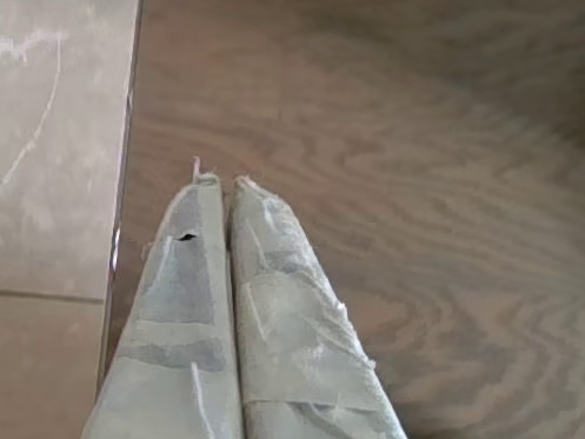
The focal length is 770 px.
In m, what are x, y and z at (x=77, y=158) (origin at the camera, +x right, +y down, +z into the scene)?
(-0.182, -0.052, 0.627)

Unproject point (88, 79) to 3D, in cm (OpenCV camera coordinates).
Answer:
(-17.6, -12.1, 64.2)

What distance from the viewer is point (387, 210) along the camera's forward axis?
26.34 inches

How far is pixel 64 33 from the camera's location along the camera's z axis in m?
0.646

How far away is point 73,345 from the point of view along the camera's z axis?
0.596 metres

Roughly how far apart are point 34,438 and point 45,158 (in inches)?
9.14

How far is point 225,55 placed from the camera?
668mm

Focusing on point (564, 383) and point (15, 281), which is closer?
point (15, 281)

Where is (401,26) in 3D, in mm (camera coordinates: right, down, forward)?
(93, -169, 703)

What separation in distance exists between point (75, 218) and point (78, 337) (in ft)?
0.325

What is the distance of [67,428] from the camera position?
0.583 meters

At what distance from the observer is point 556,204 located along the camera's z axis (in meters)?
0.697

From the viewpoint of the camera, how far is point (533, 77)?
71.5 cm

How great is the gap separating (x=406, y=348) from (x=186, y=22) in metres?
0.336

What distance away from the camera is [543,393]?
0.664m

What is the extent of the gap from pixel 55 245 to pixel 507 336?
1.256 ft

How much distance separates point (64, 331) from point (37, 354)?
2.9 cm

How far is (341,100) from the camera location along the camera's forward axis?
680 millimetres

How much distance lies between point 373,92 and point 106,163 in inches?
9.44
